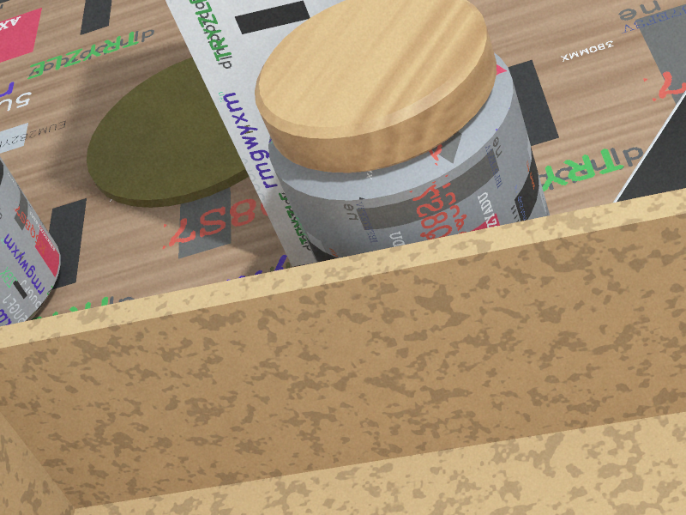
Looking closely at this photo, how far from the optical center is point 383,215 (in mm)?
316

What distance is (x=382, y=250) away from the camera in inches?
12.48

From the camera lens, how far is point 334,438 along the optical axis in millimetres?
357

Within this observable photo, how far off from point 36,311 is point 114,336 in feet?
0.461

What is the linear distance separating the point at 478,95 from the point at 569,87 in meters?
0.163

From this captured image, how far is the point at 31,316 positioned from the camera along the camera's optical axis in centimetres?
46.1

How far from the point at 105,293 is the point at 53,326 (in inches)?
5.03

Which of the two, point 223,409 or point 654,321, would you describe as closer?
point 654,321

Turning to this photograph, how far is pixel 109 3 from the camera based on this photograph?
2.072 ft

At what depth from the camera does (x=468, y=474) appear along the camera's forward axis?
349 mm

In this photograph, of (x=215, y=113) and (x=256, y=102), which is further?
(x=215, y=113)

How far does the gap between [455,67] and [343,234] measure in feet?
0.173

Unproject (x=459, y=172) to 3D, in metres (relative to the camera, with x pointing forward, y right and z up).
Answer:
(0.313, 0.029, 0.021)

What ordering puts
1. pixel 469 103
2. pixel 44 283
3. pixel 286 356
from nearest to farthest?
pixel 469 103 → pixel 286 356 → pixel 44 283

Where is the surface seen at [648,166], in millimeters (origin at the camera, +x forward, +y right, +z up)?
(409, 100, 30)

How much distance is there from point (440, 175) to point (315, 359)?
6.1cm

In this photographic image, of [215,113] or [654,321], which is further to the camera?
[215,113]

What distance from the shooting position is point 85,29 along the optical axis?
0.620 metres

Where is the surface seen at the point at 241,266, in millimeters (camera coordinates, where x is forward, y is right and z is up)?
(450, -36, -3)

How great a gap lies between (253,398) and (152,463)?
4.4 cm

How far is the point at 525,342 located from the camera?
32.6 cm

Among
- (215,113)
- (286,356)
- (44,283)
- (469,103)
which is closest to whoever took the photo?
(469,103)

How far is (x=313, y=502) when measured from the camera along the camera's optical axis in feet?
1.178
